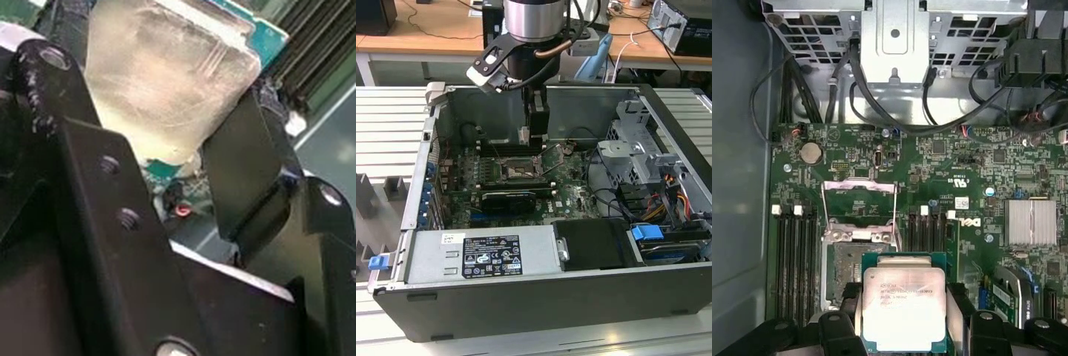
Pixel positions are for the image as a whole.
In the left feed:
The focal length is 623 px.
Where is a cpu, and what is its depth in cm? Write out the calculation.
Position in the image: (172, 61)
Edge pixels: (90, 25), (230, 109)
Apparent size = sqrt((230 - 90)^2 + (109 - 25)^2) = 163 px
Actual size ≈ 4.0 cm
Distance from the camera = focal length * actual size / apparent size = 623 * 4.0 / 163 = 15.3 cm
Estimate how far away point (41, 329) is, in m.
0.067
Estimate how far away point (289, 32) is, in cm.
28.1
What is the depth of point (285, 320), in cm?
8.7
